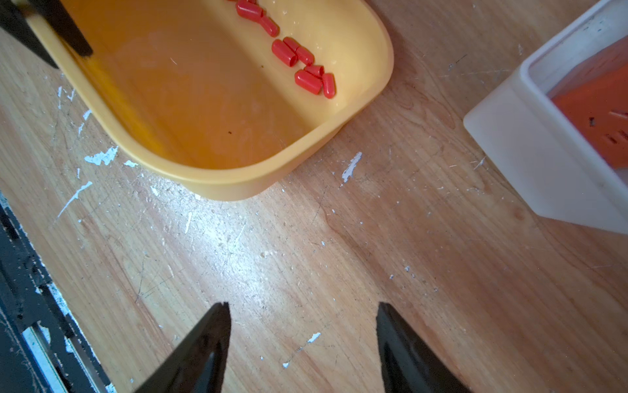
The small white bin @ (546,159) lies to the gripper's right.
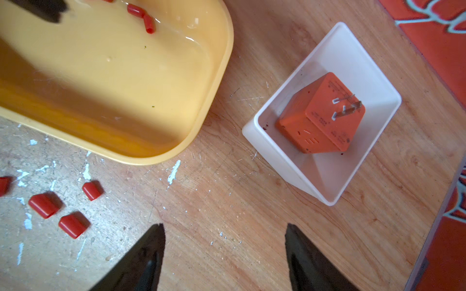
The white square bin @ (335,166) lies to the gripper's right.
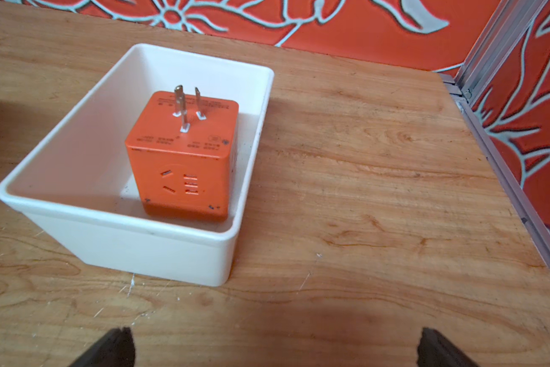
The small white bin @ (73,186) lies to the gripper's left.
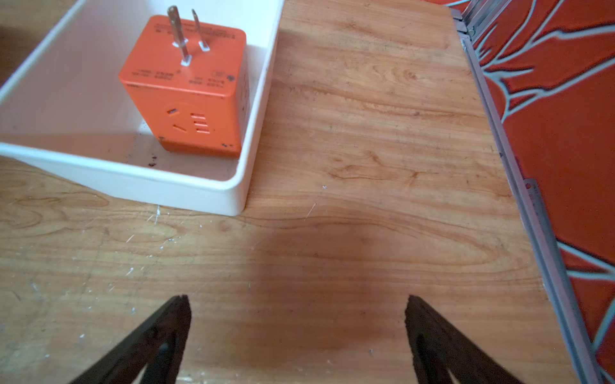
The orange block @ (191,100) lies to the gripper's left.
